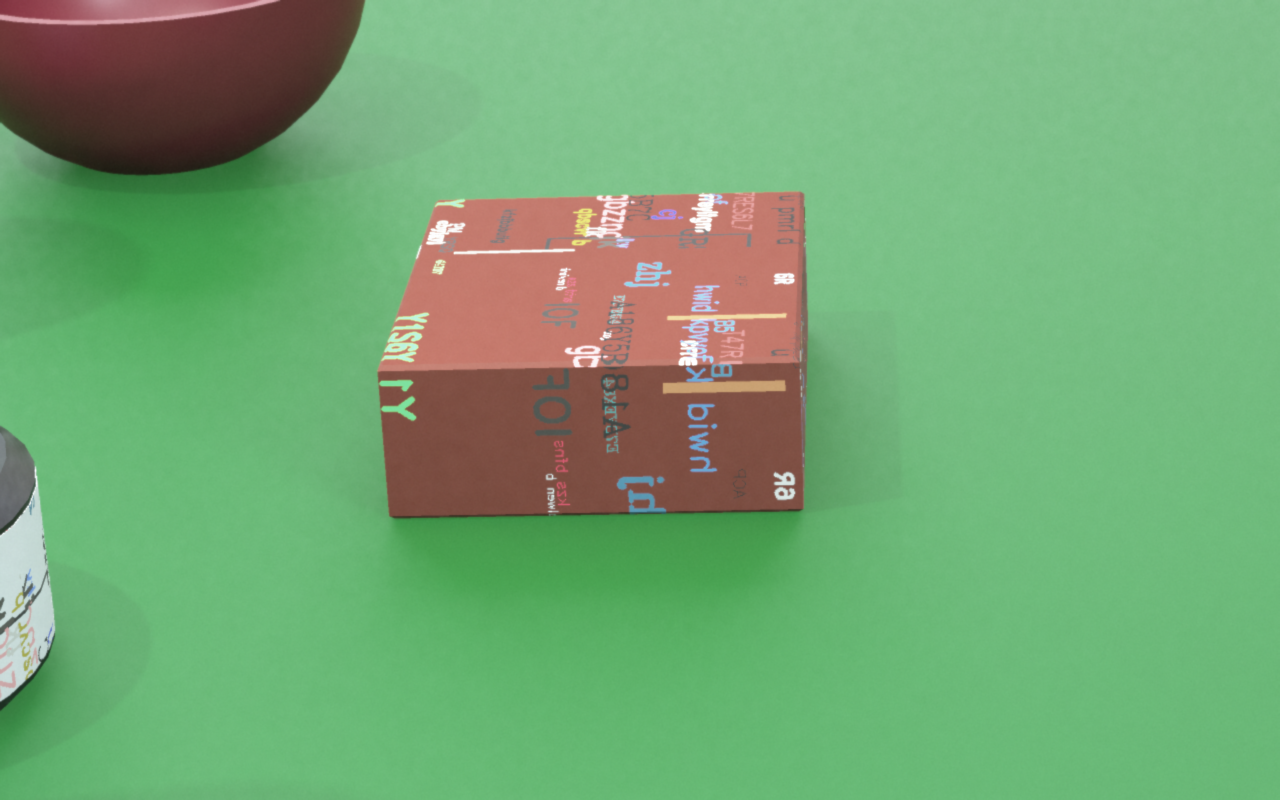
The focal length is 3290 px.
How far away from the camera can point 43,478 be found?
0.59m

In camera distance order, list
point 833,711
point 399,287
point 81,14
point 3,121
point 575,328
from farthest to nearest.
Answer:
1. point 81,14
2. point 3,121
3. point 399,287
4. point 575,328
5. point 833,711

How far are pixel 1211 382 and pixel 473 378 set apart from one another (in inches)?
5.62

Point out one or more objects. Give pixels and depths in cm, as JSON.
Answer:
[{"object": "box", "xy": [600, 358], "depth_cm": 55.2}]

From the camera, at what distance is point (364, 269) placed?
682 mm

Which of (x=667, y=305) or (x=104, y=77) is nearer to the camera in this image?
(x=667, y=305)

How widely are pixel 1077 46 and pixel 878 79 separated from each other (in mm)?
54

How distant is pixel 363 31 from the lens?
84.9 cm

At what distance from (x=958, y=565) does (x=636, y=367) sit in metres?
0.06

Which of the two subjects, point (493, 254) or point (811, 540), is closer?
point (811, 540)

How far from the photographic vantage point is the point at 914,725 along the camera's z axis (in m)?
0.49

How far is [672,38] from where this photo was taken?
2.724ft

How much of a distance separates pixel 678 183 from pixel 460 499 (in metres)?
0.18

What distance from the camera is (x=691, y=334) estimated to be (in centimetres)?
56.1

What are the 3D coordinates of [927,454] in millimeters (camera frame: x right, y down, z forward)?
(51, 10, 580)

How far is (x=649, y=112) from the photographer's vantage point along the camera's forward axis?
0.77m

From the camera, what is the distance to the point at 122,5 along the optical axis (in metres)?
0.80

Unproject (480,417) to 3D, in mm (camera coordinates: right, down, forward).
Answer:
(-27, 3, 556)
